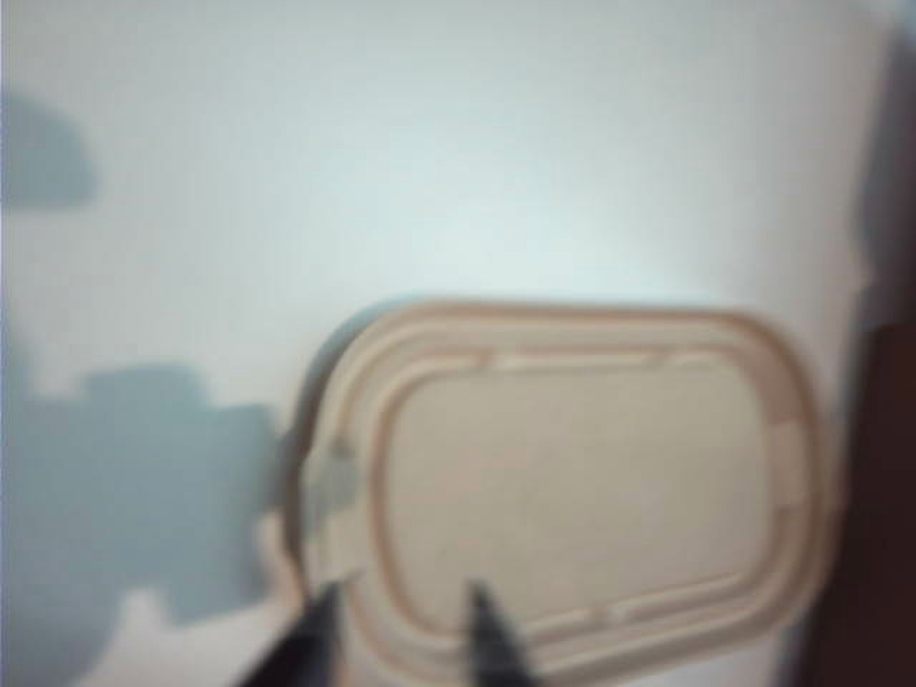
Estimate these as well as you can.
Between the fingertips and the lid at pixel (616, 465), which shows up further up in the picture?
In the picture, the lid at pixel (616, 465) appears further up.

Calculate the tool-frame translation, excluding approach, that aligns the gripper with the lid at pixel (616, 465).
Go 2.3 in to the right and 2.7 in down.

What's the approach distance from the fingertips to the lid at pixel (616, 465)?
4.6 in or so.

